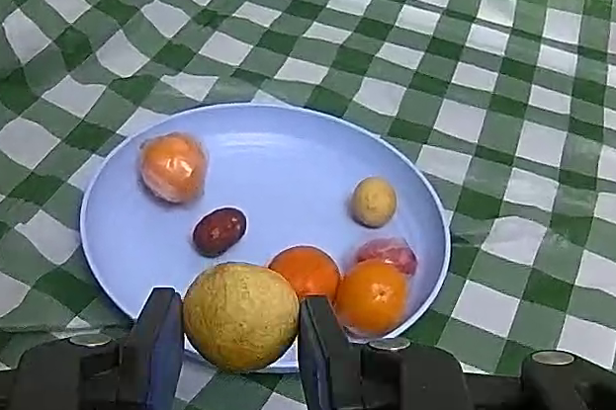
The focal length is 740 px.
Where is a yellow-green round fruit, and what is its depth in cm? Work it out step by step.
Location: (239, 311)
Edges: (240, 263), (240, 371)
Size in the image = 371 - 263 = 108 px
Real size ~ 2.1 cm
Depth = focal length * real size / size in the image = 740 * 2.1 / 108 = 14.4 cm
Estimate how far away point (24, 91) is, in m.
0.468
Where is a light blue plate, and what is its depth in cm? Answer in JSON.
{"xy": [284, 164], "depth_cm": 44.9}
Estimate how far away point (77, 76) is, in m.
0.497
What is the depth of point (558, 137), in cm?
48.9
